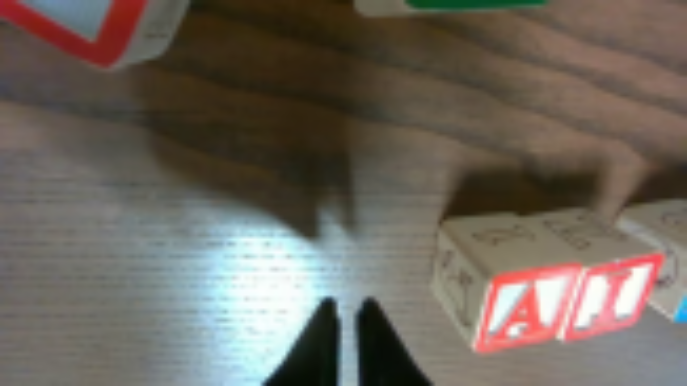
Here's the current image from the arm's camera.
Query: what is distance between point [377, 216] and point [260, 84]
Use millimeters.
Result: That's roughly 52 millimeters.
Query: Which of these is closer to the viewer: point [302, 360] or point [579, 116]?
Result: Point [302, 360] sits closer.
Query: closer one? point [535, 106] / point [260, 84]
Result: Point [260, 84] sits closer.
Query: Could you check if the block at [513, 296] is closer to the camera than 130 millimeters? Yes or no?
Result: Yes
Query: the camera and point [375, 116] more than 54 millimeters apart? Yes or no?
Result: Yes
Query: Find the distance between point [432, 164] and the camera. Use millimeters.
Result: Around 106 millimeters.
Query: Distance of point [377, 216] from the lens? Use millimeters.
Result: 110 millimeters or so.
